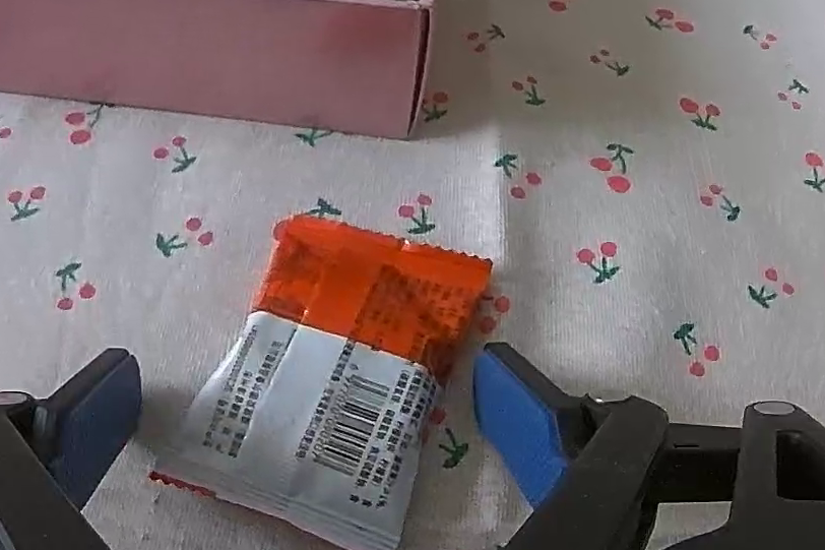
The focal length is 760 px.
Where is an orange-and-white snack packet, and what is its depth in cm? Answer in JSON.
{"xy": [358, 351], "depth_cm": 15.4}
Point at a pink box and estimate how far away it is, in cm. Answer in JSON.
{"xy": [71, 38], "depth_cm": 20.1}
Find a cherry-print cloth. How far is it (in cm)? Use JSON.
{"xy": [762, 109], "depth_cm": 20.8}
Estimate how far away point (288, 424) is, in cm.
14.5
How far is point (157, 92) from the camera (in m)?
0.211
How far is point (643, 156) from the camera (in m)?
0.199
